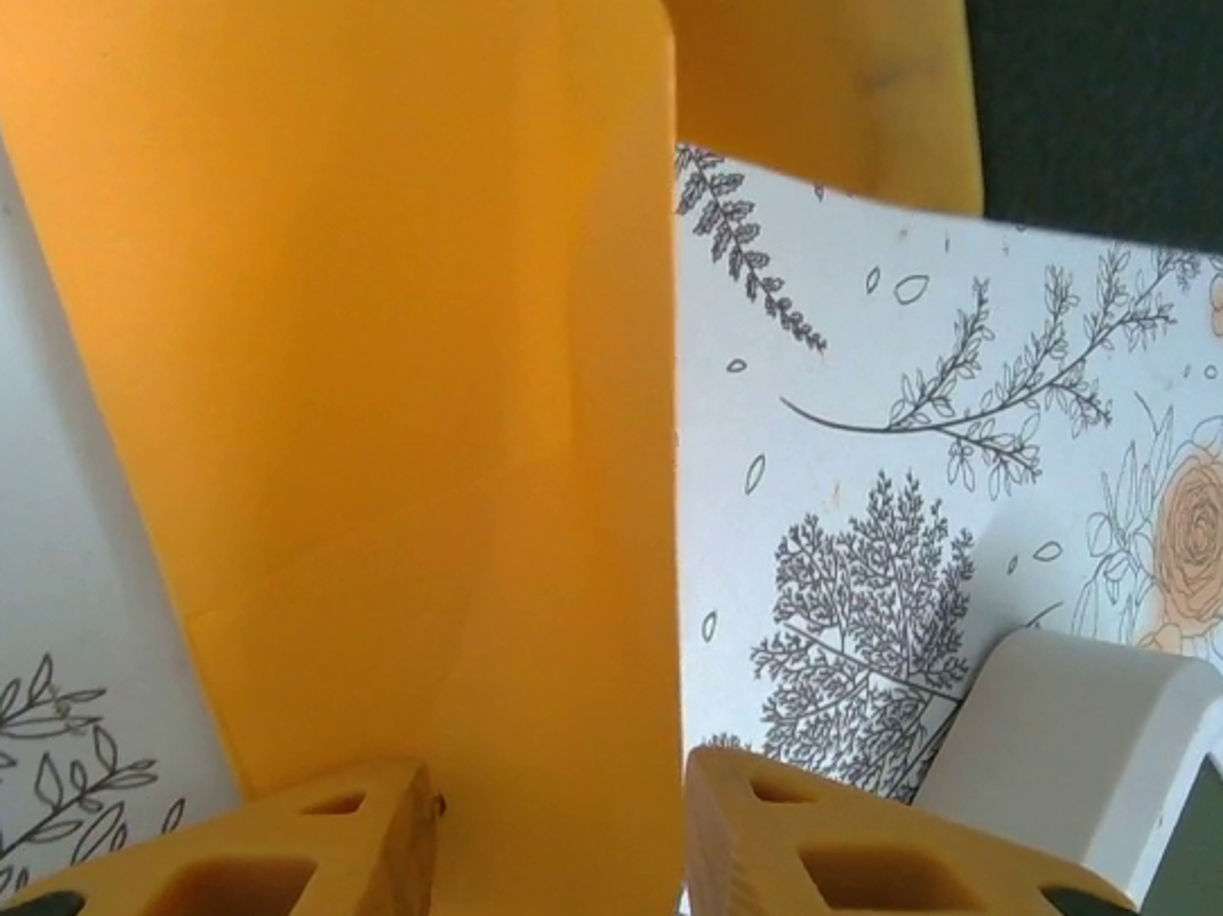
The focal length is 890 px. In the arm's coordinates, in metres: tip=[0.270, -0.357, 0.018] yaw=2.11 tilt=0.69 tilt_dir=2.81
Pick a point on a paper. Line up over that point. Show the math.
Paper: at (393, 332)
Spot straight below the gripper: (556, 795)
Gap right in the image ≈ -0.015 m
Gap up in the image ≈ 0.049 m
Image right, in the arm's axes = (cos(yaw), sin(yaw)) = (cos(2.11), sin(2.11)) = (-0.513, 0.858)
Image up, in the arm's axes = (-sin(yaw), cos(yaw)) = (-0.858, -0.513)
Move = gap right * image right + gap up * image up = -0.015 * (-0.513, 0.858) + 0.049 * (-0.858, -0.513) = (-0.034, -0.038) m
Goal = tip + move = (0.270, -0.357) + (-0.034, -0.038) = (0.236, -0.395) m
Length of the move = sqrt((-0.034)^2 + (-0.038)^2) = 0.051 m
Lined up to begin with (within 0.02 m)? 0.051 >= 0.02, so no
